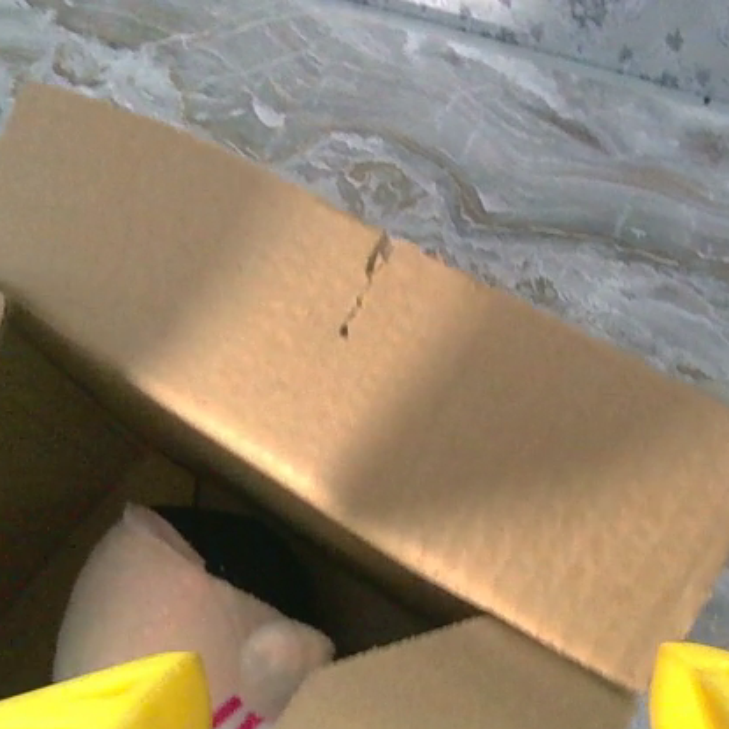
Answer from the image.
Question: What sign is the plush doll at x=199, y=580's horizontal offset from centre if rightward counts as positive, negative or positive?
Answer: negative

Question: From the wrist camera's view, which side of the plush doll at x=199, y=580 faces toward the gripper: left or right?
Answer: right

